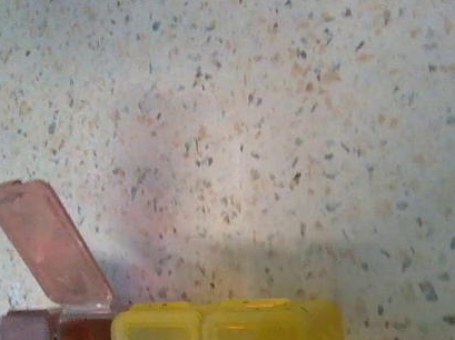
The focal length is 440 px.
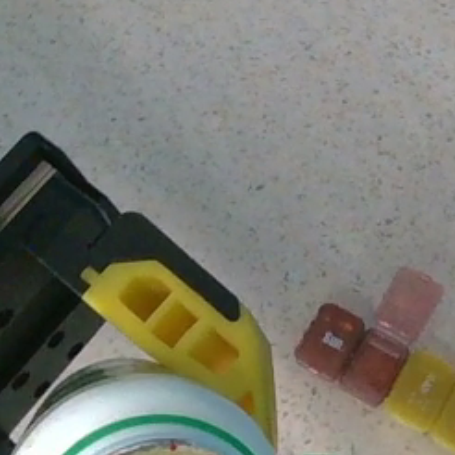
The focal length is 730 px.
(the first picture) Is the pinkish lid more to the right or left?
left
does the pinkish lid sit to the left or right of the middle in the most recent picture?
right
